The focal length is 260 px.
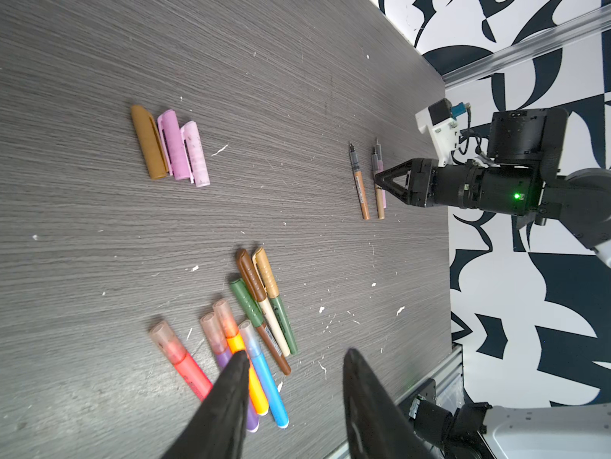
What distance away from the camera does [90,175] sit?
194 millimetres

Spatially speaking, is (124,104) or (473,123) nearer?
(124,104)

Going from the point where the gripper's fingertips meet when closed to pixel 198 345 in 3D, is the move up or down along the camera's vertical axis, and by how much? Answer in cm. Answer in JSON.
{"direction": "down", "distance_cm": 5.9}

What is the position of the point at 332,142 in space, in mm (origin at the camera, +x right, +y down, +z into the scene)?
(42, -127, 396)

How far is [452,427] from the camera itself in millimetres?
485

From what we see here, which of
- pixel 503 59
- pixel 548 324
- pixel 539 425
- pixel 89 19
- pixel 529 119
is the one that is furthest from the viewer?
pixel 503 59

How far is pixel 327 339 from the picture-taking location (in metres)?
0.381

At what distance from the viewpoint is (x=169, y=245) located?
9.21 inches

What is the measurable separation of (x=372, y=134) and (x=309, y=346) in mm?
355

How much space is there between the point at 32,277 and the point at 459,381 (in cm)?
91.9

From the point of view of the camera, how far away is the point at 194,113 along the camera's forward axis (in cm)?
24.9

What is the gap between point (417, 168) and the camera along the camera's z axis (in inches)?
15.36

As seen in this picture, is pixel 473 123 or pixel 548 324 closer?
pixel 548 324

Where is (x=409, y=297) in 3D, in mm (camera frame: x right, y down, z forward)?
(221, 133, 562)

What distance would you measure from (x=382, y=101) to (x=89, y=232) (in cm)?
50.0

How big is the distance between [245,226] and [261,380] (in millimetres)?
162

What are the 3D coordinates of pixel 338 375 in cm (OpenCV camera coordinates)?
(5.0, 20.5, 39.8)

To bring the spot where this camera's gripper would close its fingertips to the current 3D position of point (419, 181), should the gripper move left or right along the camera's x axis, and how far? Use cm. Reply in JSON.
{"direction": "right", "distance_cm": 17.4}

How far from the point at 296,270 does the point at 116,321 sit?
0.198 metres

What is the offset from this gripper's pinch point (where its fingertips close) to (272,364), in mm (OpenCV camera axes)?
(-35, 104, 218)

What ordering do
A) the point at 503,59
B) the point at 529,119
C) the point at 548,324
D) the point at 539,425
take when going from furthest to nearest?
the point at 503,59 → the point at 548,324 → the point at 539,425 → the point at 529,119

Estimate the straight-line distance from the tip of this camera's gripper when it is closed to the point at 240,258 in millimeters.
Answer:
188

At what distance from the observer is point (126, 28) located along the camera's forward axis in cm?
20.9

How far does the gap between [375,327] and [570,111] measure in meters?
0.657

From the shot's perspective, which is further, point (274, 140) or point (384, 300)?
point (384, 300)

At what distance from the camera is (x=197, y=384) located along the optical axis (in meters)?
0.238

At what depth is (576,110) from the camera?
1.976 feet
